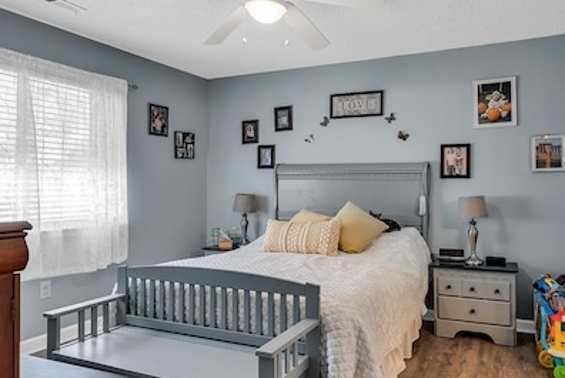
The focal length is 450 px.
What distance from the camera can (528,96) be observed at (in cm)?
370

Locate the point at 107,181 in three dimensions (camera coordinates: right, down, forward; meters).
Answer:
(-1.52, -0.07, 4.06)

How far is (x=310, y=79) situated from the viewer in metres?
4.73

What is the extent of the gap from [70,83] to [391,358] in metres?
3.22

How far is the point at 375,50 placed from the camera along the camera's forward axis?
4.09m

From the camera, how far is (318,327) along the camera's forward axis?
2.14 metres

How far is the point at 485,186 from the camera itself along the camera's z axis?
12.7 ft

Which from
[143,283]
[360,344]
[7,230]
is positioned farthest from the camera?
[143,283]

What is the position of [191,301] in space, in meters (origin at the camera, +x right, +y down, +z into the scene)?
(-0.49, 0.62, 2.57)

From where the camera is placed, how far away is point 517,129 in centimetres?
376

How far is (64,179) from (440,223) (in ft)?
10.7

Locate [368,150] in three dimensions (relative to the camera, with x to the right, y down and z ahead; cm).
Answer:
(88, -39, 442)

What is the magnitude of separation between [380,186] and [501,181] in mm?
1106

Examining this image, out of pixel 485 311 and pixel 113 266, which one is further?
pixel 113 266

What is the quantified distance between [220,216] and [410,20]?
3.10 metres

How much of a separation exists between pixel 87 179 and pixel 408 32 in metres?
2.97

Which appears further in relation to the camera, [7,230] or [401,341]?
[401,341]

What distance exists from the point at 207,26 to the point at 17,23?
4.50 feet

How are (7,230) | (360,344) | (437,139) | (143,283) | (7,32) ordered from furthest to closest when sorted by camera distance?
(437,139)
(7,32)
(143,283)
(360,344)
(7,230)

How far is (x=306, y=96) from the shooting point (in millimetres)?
4757

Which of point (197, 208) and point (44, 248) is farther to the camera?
point (197, 208)

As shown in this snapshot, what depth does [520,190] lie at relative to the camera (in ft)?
12.3

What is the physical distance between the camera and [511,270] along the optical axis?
3.45 m
